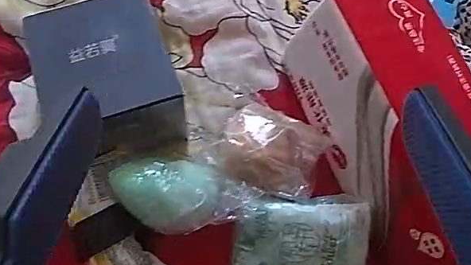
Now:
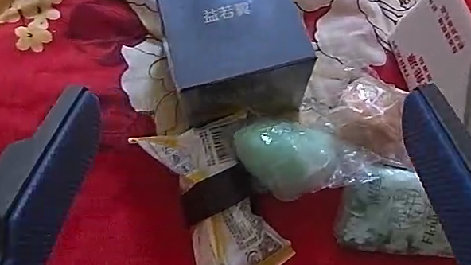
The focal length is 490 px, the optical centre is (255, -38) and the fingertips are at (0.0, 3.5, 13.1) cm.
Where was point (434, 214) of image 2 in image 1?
[327, 247]
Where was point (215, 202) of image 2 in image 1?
[98, 241]
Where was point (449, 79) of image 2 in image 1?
[339, 106]
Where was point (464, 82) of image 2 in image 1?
[353, 109]
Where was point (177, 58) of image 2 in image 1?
[45, 99]
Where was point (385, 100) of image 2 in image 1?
[269, 131]
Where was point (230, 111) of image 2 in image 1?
[105, 149]
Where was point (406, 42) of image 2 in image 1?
[296, 64]
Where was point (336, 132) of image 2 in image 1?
[218, 166]
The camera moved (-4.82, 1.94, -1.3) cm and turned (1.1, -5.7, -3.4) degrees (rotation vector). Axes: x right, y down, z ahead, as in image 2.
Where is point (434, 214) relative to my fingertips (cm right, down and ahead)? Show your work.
Same point in image 1: (327, 247)
Lens distortion: too large to triangulate
Depth ≈ 23.9 cm
Right of the camera ≈ 10.2 cm
Down from the camera ≈ 14.4 cm
Offset = (right, down, depth) − fingertips = (10.2, 14.4, 23.9) − (0.0, 3.5, 13.1) = (10.2, 10.9, 10.8) cm
Between the fingers? no
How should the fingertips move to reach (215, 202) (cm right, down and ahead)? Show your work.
Same point in image 1: (98, 241)
Lens distortion: too large to triangulate
Depth ≈ 23.2 cm
Right of the camera ≈ -2.1 cm
Down from the camera ≈ 12.5 cm
Offset = (right, down, depth) − fingertips = (-2.1, 12.5, 23.2) − (0.0, 3.5, 13.1) = (-2.1, 9.0, 10.1) cm
Between the fingers? no
